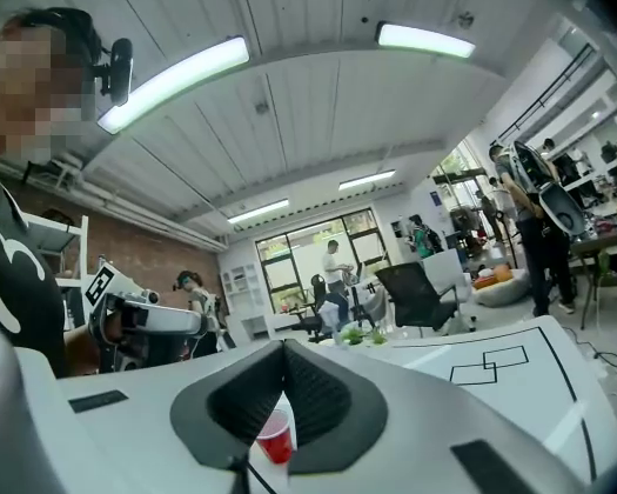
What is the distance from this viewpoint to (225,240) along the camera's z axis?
4.56 metres

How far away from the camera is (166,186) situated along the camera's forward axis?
205.8 centimetres

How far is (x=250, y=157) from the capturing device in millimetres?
2315

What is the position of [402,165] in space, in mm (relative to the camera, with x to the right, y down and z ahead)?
(2100, -1790, 3613)

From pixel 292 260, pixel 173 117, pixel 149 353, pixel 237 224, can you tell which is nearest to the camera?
pixel 149 353

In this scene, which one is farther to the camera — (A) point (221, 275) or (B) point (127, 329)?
(A) point (221, 275)

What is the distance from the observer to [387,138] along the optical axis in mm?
2762

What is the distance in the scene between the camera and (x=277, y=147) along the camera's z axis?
2.34 m

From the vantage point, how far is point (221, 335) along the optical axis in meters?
1.65

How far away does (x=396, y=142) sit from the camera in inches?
116.13

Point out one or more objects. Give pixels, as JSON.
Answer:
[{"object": "small pink-red cup", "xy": [273, 435]}]

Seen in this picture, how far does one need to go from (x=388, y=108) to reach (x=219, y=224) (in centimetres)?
395.5

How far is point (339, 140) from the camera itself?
2.57m

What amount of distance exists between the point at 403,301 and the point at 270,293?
3716 mm

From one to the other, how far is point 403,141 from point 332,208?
7.973 feet

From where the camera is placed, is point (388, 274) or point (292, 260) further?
point (292, 260)

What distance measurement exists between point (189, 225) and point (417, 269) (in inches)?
158.50

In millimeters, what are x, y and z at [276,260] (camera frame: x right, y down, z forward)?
(-863, 370, 4796)
